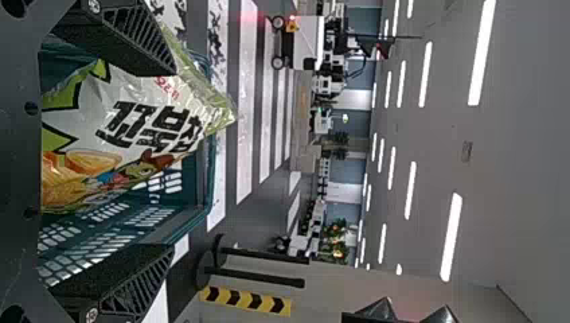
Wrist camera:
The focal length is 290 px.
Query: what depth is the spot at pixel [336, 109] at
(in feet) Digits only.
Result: 47.0
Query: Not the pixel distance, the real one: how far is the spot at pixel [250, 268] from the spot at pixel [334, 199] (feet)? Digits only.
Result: 40.6
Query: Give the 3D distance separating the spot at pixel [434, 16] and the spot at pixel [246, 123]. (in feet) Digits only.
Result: 14.9
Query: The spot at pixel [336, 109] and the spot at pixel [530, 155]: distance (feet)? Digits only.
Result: 39.6
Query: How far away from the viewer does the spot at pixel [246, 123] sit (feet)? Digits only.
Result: 11.0
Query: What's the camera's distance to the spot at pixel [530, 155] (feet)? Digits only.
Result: 8.2
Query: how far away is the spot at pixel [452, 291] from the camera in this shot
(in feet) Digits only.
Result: 8.7
